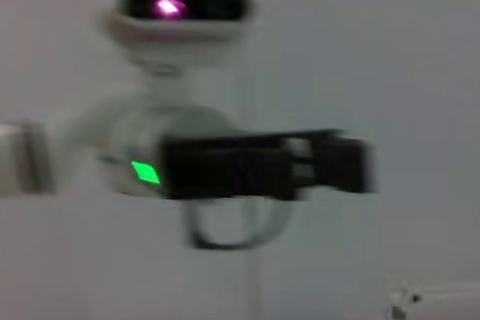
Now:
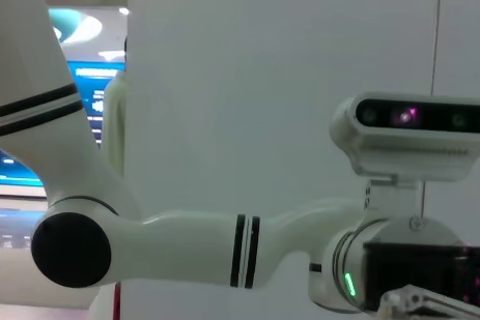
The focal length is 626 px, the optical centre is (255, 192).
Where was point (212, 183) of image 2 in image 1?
[0, 91]
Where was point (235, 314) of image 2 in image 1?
[48, 223]
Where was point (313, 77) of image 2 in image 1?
out of view
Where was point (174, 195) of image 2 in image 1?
out of view
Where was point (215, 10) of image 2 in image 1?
out of view
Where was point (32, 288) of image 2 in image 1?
out of view
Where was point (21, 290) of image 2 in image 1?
out of view
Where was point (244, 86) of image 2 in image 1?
out of view
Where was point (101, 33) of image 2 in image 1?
out of view
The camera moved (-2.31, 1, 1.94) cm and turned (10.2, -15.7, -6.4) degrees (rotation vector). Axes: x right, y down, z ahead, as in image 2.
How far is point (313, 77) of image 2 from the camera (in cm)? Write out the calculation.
Match in image 1: out of view, so can't triangulate
Estimated depth ≈ 74.1 cm
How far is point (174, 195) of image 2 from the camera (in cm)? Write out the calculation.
Match in image 1: out of view, so can't triangulate
Estimated depth ≈ 76.4 cm
